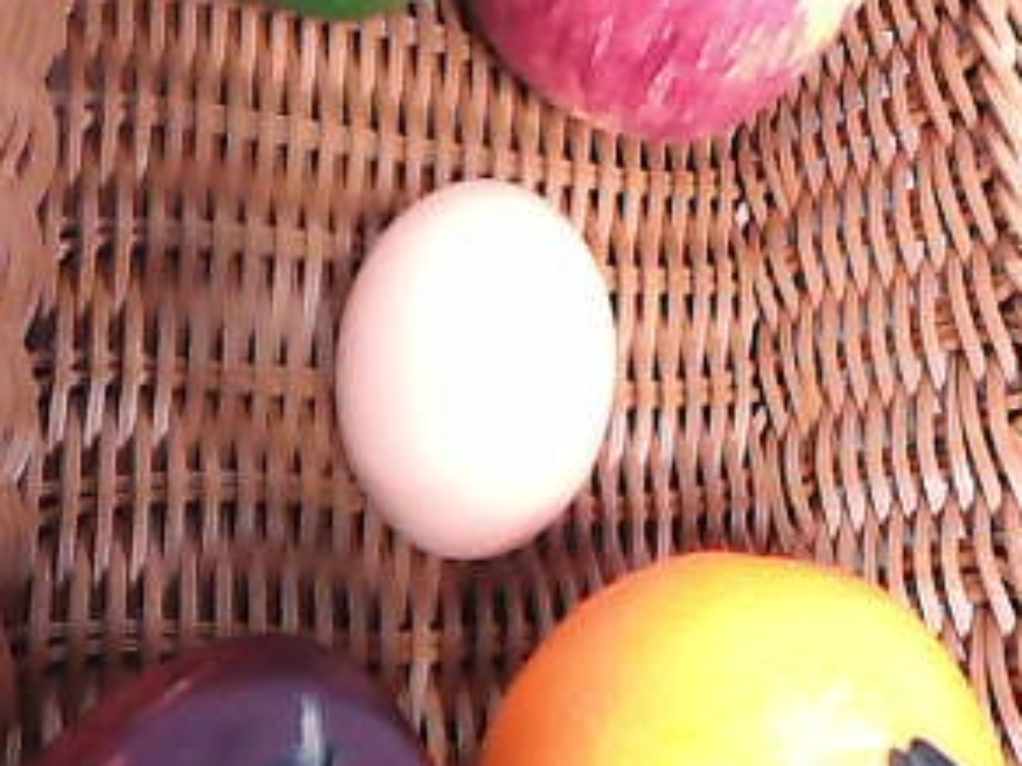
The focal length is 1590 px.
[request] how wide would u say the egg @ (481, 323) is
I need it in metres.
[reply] Approx. 0.043 m.
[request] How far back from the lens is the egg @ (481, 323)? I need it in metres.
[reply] Approx. 0.239 m.
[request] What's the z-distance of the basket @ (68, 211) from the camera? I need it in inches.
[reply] Approx. 10.1 in.
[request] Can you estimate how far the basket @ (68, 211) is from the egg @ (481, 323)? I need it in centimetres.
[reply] Approx. 7.3 cm.
